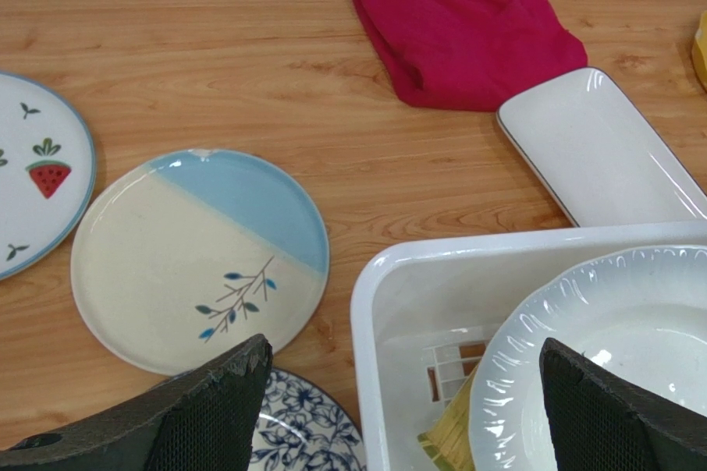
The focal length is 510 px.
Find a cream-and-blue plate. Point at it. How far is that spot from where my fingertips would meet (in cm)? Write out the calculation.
Where the fingertips would meet: at (403, 350), depth: about 14.9 cm
Cream-and-blue plate: at (199, 267), depth: about 43.2 cm
Forward = object depth - fingertip depth = 43.2 - 14.9 = 28.3 cm
Right of the fingertips: about -17.5 cm
Down from the fingertips: about -3.4 cm
Straight-line distance = sqrt(forward^2 + right^2 + down^2) = sqrt(28.3^2 + (-17.5)^2 + (-3.4)^2) = 33.4 cm
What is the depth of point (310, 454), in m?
0.394
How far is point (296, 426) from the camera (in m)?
0.398
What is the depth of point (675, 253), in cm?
25.2
